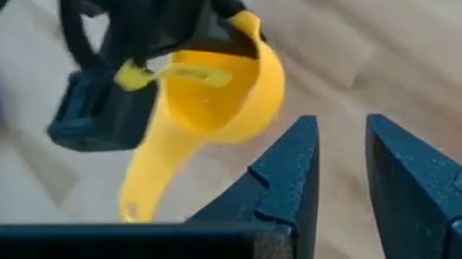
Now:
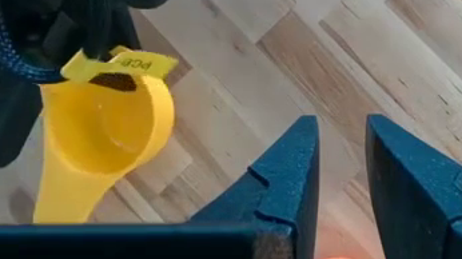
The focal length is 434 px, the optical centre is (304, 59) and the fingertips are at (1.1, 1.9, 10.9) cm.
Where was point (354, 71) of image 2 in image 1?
out of view
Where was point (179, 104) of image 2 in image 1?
[349, 4]
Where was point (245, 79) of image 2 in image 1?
out of view
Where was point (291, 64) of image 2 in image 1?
out of view
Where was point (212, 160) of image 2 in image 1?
[396, 44]
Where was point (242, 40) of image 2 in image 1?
out of view
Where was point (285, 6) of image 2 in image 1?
out of view
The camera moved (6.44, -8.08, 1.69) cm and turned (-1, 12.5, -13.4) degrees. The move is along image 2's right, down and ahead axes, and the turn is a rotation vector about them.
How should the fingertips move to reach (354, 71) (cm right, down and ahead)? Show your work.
In image 1: out of view, so can't triangulate
Depth by eye ≈ 31.8 cm
Right of the camera = (x − centre x) × depth ÷ focal length = (354 − 304) × 31.8 ÷ 434 = 3.7 cm
Down from the camera = (y − centre y) × depth ÷ focal length = (71 − 59) × 31.8 ÷ 434 = 0.9 cm
From the fingertips = (right, down, depth) − fingertips = (3.7, 0.9, 31.8) − (1.1, 1.9, 10.9) = (2.6, -1.0, 20.9) cm
Between the fingers? no
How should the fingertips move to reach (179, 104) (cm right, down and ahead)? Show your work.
In image 1: (349, 4)
Lens distortion: small
With the camera's turn undone = (349, 4) rotated by (1, -12.5, 13.4) degrees = (267, -3)
Shift in y = -3 − 104 = -107 px
Pixels from centre = -3 − 59 = -62 px
Depth = (focal length × move down − pixels from centre × move ahead) ÷ shift = (434 × (-8.08) − (-62) × 1.69) ÷ (-107) = (-3506.72 − (-104.78)) ÷ (-107) = -3401.94 ÷ (-107) = 31.8 cm
Right of the camera = (x − centre x) × depth ÷ focal length = (179 − 304) × 31.8 ÷ 434 = -9.2 cm
Down from the camera = (y − centre y) × depth ÷ focal length = (104 − 59) × 31.8 ÷ 434 = 3.3 cm
From the fingertips = (right, down, depth) − fingertips = (-9.2, 3.3, 31.8) − (1.1, 1.9, 10.9) = (-10.3, 1.4, 20.9) cm
Between the fingers? no
